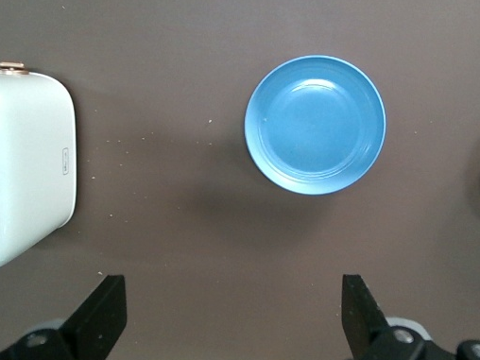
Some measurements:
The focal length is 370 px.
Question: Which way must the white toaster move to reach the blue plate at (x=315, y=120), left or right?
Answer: Right.

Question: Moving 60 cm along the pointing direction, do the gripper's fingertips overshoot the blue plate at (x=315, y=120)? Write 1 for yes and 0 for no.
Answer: 1

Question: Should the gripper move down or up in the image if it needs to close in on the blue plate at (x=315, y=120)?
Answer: Up.

